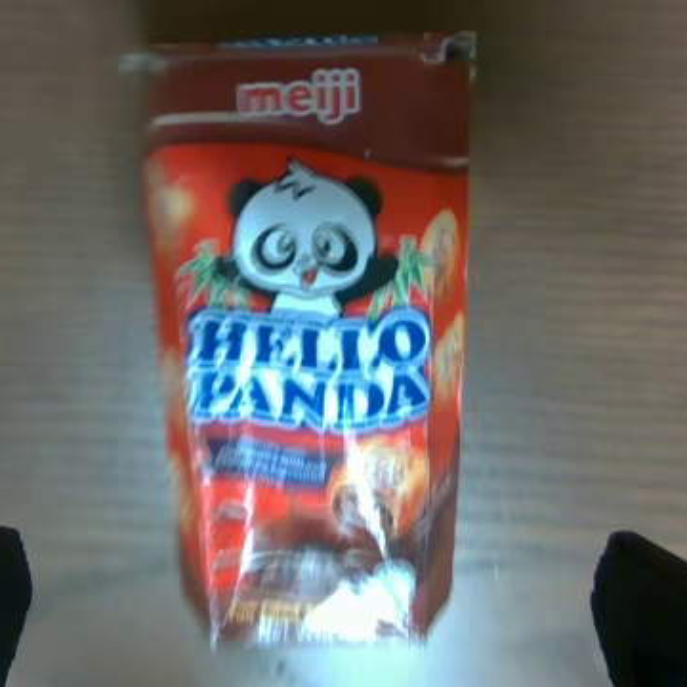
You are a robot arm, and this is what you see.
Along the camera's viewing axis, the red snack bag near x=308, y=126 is 123 millimeters out.
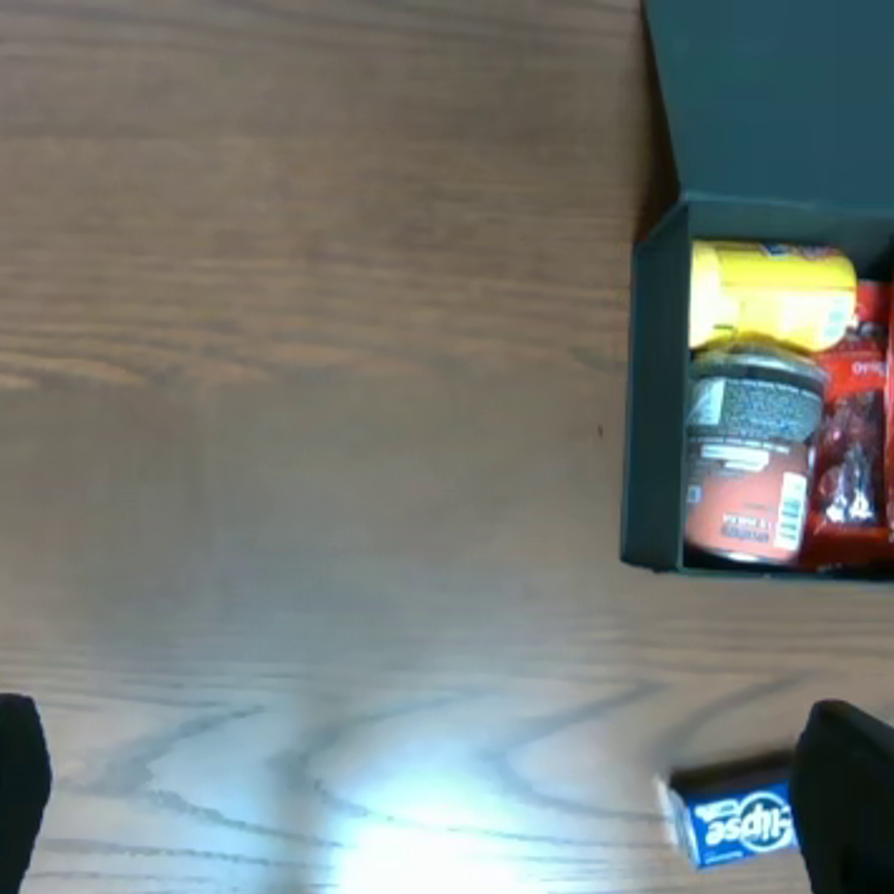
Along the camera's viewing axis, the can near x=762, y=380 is 401 millimeters out.
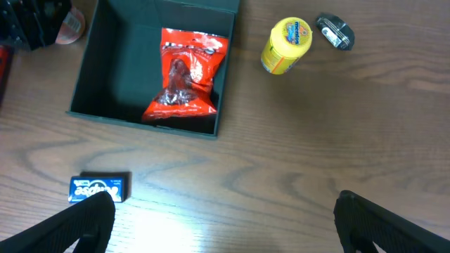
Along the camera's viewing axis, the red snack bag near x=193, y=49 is 350 millimeters out.
